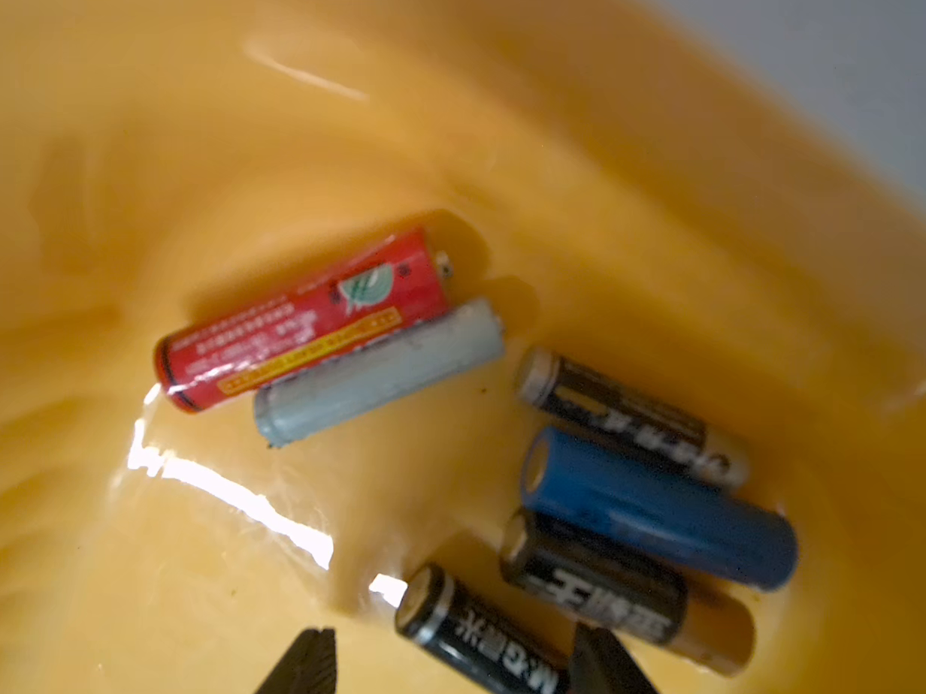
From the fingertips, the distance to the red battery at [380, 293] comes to six centimetres.
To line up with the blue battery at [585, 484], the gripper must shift right.
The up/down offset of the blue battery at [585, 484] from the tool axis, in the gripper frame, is three centimetres up.
